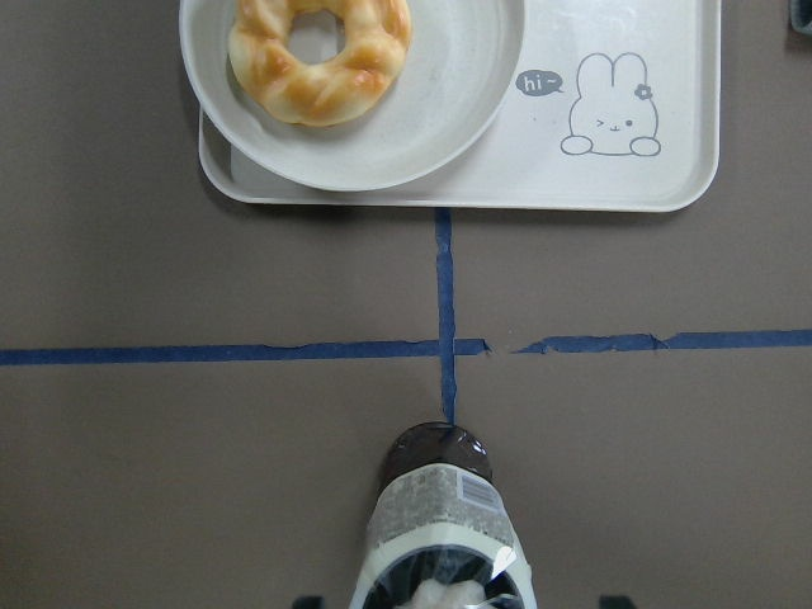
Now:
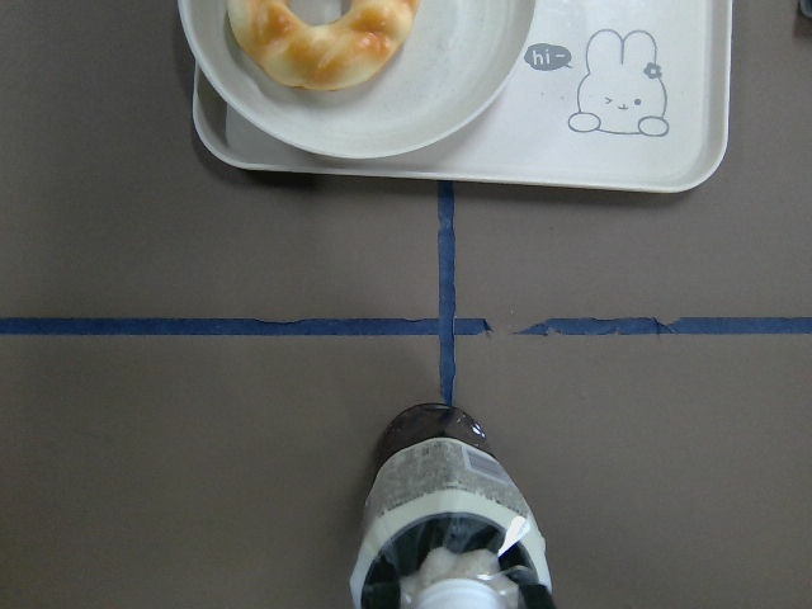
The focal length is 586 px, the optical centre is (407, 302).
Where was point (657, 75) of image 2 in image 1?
[648, 96]
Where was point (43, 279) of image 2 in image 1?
[64, 312]
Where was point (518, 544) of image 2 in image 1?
[504, 573]
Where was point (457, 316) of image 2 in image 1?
[457, 337]
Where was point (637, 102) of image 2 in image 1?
[628, 123]
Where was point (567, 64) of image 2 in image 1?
[558, 88]
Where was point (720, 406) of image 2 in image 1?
[717, 419]
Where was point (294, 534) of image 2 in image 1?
[307, 550]
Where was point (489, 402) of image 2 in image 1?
[490, 420]
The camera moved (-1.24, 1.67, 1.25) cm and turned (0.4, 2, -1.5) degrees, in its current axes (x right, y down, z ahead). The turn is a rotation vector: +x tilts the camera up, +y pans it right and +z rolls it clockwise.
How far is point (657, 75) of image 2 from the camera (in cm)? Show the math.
Same point in image 1: (648, 96)
Lens distortion: small
With the camera's turn undone = (648, 96) rotated by (-0.4, -2, 1.5) degrees = (629, 109)
Parallax in y = 109 - 75 = 34 px
Pixels from centre = 109 - 302 = -193 px
Depth = (focal length * move down - pixels from centre * move ahead) / parallax = (586 * 1.67 - (-193) * 1.25) / 34 = (978.62 - (-241.25)) / 34 = 1219.87 / 34 = 35.9 cm
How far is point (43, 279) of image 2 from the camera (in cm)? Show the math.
Same point in image 1: (64, 312)
Lens distortion: small
With the camera's turn undone = (64, 312) rotated by (-0.4, -2, 1.5) degrees = (36, 307)
Parallax in y = 307 - 279 = 28 px
Pixels from centre = 307 - 302 = 5 px
Depth = (focal length * move down - pixels from centre * move ahead) / parallax = (586 * 1.67 - 5 * 1.25) / 28 = (978.62 - 6.25) / 28 = 972.37 / 28 = 34.7 cm
